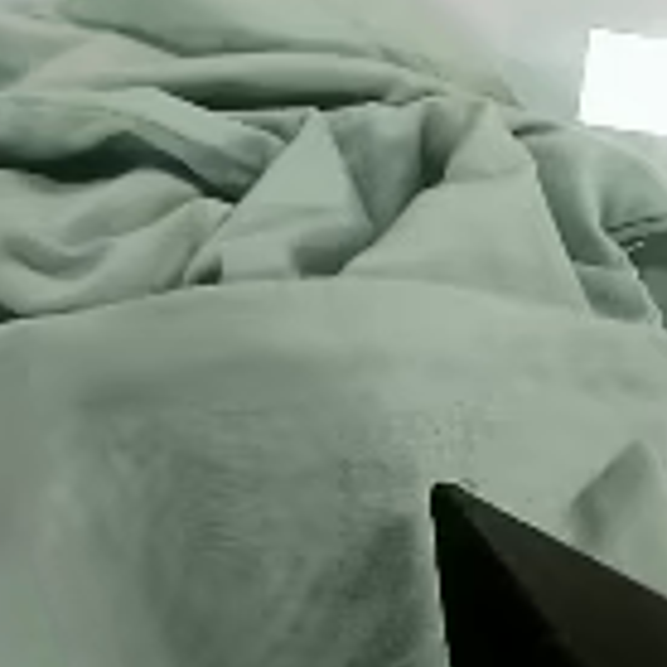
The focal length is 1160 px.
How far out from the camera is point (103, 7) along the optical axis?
31.1cm

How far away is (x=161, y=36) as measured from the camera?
12.27 inches

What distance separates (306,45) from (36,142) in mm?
79

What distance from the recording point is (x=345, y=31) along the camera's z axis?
0.319m

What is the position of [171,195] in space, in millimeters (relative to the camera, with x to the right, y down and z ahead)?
(-40, -34, 287)

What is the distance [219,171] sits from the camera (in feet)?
0.948

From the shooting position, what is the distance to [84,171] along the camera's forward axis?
11.38 inches

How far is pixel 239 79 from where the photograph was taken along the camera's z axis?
0.302m

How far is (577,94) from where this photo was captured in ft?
1.080

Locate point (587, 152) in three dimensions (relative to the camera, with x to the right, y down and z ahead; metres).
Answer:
(0.065, -0.046, 0.305)

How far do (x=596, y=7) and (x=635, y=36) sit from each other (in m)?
0.014

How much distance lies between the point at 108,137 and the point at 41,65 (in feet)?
0.113

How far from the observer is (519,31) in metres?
0.334

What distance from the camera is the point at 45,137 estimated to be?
0.928ft

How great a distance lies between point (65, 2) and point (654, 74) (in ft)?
0.543

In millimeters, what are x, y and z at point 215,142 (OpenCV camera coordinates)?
(-29, -47, 287)
